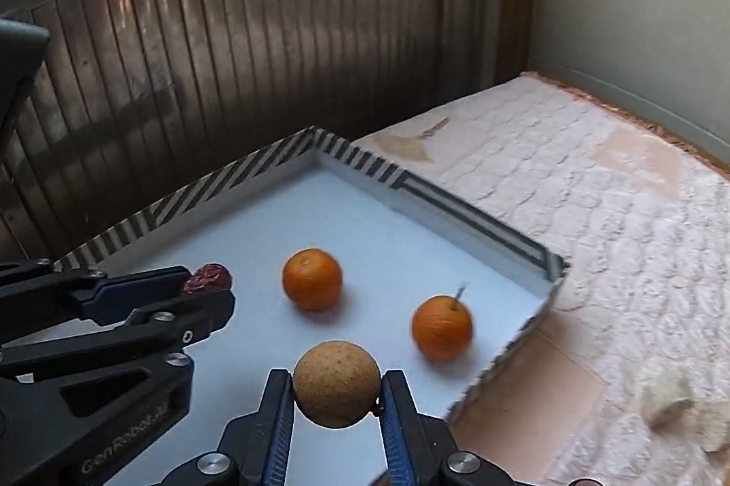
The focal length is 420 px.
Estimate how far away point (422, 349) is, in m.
0.200
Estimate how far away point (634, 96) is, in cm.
53.0
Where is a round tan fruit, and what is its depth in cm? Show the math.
Location: (337, 383)
Edges: (336, 340), (336, 428)
Size in the image = 428 − 340 = 88 px
True size ≈ 2.5 cm
Depth = focal length × true size / size in the image = 420 × 2.5 / 88 = 11.9 cm
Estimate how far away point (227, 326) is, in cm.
23.3
